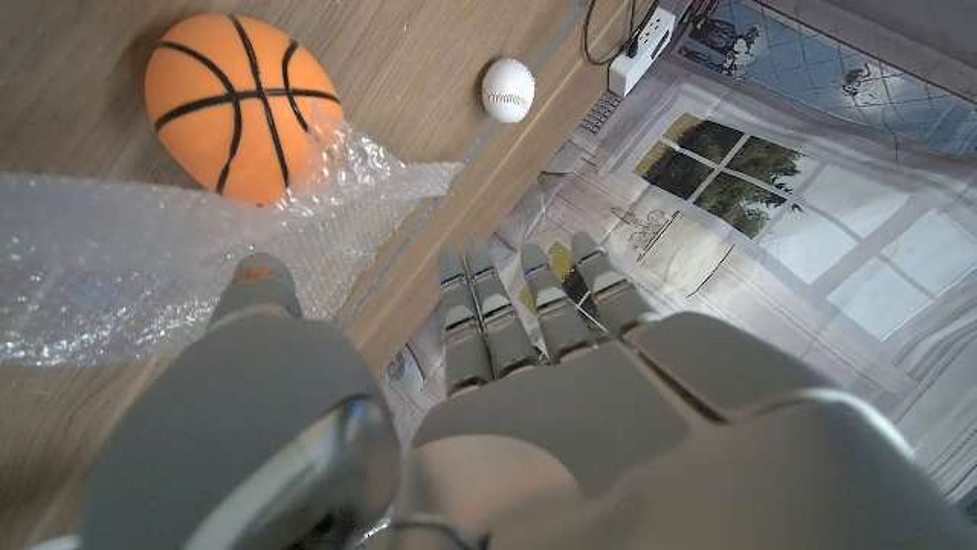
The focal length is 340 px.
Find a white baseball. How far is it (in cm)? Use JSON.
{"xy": [509, 89], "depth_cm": 45.0}
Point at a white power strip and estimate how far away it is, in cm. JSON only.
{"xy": [641, 45], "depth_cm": 68.1}
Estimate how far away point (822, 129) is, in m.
0.585
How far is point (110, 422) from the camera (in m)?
0.366
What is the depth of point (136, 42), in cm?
21.8
